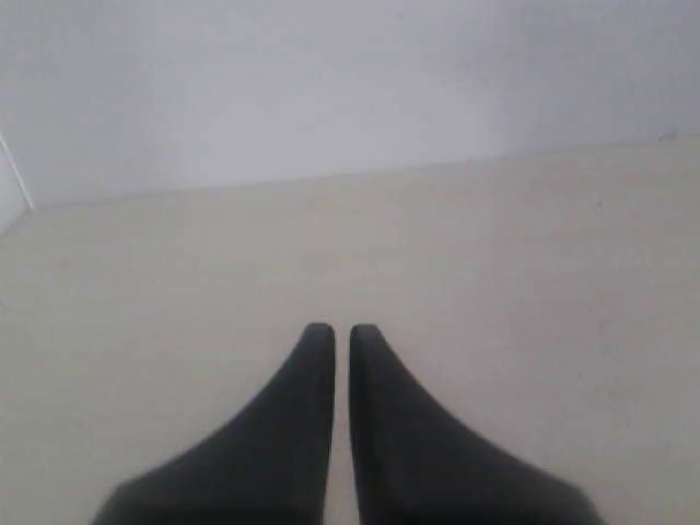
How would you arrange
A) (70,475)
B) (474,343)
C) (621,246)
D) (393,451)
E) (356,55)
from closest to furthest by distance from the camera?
(393,451) < (70,475) < (474,343) < (621,246) < (356,55)

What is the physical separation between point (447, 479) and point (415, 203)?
1.672ft

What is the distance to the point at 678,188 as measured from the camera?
20.70 inches

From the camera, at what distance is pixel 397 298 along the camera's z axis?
1.411ft

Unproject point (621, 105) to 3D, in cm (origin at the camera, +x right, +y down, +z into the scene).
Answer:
(29.7, -14.4, 59.0)

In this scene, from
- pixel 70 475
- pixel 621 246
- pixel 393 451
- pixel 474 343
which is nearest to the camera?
pixel 393 451

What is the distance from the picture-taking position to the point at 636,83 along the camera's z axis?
0.58 meters

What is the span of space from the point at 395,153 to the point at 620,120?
24.9 centimetres

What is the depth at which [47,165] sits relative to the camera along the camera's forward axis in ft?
2.11

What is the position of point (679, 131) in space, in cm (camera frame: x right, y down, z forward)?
(37.0, -11.8, 60.6)

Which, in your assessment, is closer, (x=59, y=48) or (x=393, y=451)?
(x=393, y=451)

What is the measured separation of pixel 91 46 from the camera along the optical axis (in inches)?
22.22

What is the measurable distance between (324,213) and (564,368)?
0.962 feet

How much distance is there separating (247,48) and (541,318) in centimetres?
39.2

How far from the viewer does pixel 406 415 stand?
0.08 m

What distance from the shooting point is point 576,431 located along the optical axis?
0.31 metres

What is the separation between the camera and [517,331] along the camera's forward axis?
0.38m

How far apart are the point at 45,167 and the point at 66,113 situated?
3.23 inches

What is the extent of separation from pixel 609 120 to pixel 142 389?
0.54m

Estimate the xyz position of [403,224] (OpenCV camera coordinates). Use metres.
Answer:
(0.054, -0.013, 0.527)

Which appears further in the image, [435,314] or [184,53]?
[184,53]

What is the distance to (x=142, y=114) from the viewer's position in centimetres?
60.5
